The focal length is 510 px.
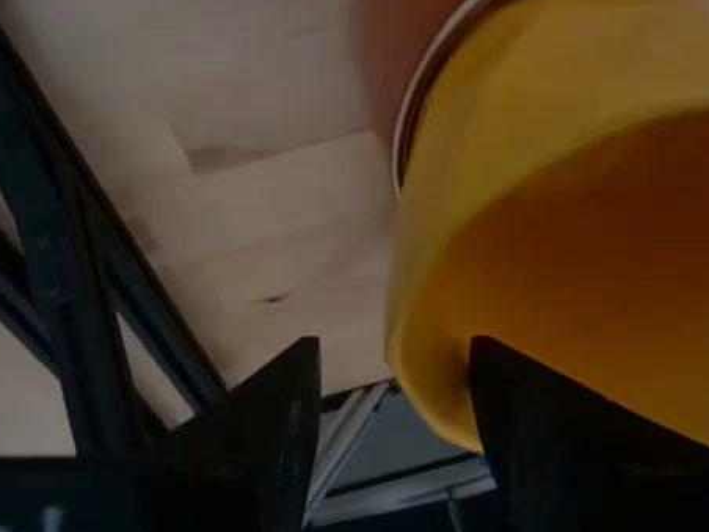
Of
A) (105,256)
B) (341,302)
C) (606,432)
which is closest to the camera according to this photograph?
(606,432)

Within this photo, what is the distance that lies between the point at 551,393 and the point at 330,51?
18.8cm

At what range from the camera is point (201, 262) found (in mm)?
285

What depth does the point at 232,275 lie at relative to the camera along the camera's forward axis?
0.967 feet

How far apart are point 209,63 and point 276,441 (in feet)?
0.624

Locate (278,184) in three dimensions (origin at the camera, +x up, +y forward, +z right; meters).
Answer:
(0.042, 0.261, -0.039)

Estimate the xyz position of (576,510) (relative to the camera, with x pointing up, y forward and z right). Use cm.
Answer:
(-3.2, 6.5, 2.9)

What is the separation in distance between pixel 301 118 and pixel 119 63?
7.9cm

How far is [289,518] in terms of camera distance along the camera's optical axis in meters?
0.080

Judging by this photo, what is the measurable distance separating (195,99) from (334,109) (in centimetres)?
6.3

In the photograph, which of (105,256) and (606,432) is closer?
(606,432)

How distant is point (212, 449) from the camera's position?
0.060m

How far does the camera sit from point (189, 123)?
231 millimetres

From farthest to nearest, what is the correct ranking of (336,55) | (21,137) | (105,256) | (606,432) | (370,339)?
(370,339), (105,256), (336,55), (21,137), (606,432)

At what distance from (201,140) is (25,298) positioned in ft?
0.399

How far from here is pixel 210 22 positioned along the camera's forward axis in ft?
0.673

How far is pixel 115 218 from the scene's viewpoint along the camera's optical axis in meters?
0.254

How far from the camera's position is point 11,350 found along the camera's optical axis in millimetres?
296

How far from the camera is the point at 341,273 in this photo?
312 millimetres

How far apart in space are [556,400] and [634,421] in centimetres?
1.0

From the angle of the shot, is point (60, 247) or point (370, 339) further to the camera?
point (370, 339)

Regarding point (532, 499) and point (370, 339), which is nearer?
point (532, 499)

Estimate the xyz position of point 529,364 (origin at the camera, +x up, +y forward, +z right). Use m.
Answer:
(-0.017, 0.088, 0.030)
